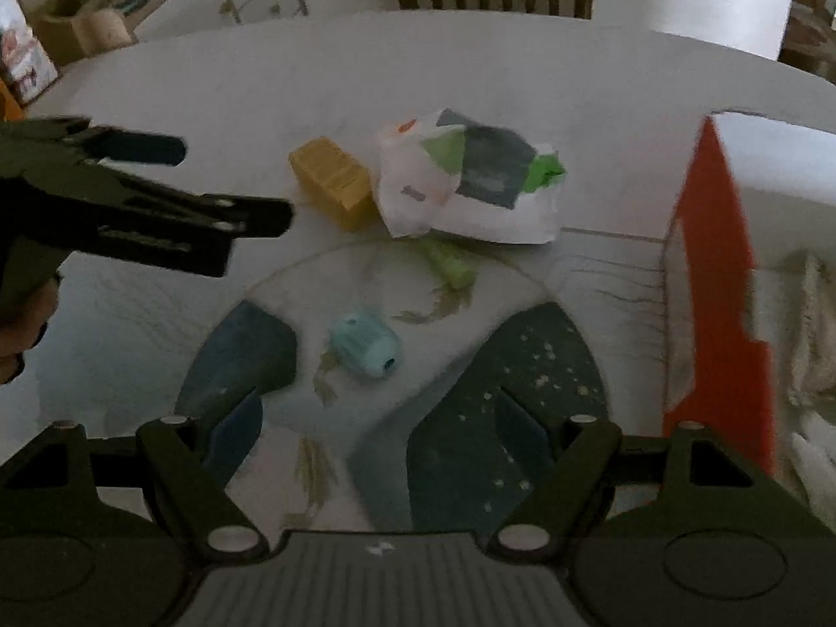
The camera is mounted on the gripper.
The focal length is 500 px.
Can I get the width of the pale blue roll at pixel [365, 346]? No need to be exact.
about 0.03 metres
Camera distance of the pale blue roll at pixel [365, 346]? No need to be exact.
about 0.26 metres
